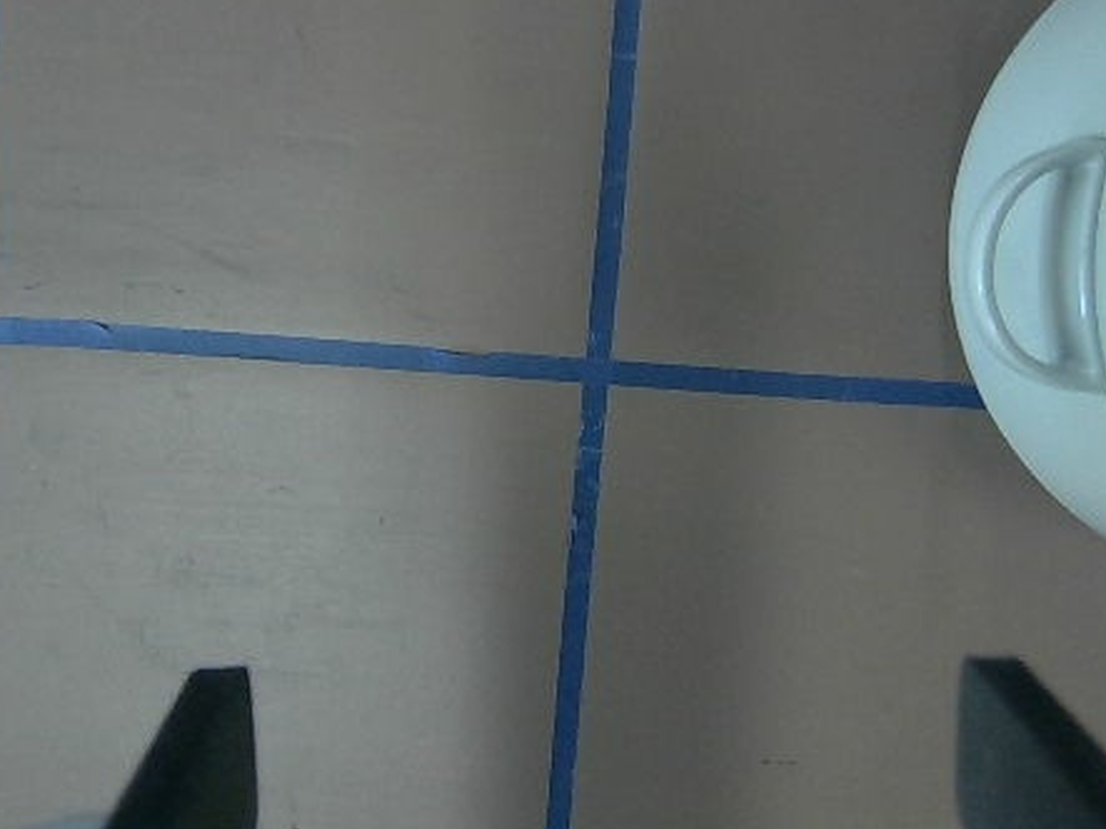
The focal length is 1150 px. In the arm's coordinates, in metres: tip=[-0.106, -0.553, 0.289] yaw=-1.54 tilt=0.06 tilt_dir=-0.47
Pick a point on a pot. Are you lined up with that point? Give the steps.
Pot: pixel (1052, 343)
Where the gripper would land: (519, 382)
Offset right in the image ≈ 0.155 m
Offset up in the image ≈ 0.025 m
Image right, in the arm's axes = (cos(yaw), sin(yaw)) = (cos(-1.54), sin(-1.54)) = (0.031, -1.000)
Image up, in the arm's axes = (-sin(yaw), cos(yaw)) = (1.000, 0.031)
Move = offset right × image right + offset up × image up = 0.155 × (0.031, -1.000) + 0.025 × (1.000, 0.031) = (0.030, -0.154) m
Goal = tip + move = (-0.106, -0.553) + (0.030, -0.154) = (-0.076, -0.707) m
Length of the move = √(0.030² + (-0.154)²) = 0.157 m
Lined up (within 0.02 m)? 0.157 ≥ 0.02, so no
